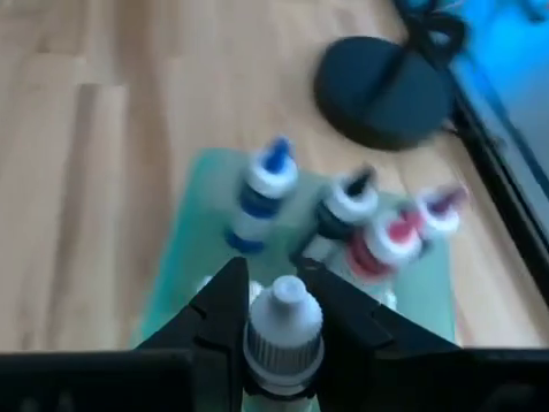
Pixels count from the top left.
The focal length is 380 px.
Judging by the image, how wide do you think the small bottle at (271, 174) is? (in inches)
1.1
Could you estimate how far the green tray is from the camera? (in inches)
11.8
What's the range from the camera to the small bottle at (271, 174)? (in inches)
8.9
